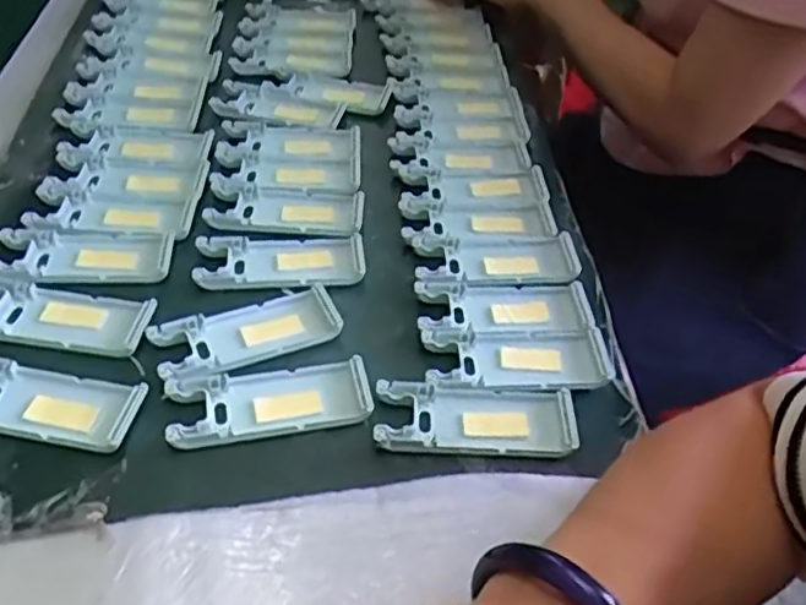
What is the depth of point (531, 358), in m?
0.42
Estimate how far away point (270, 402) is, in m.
0.39
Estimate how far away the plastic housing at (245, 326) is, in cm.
42.5
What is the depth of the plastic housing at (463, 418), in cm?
39.3
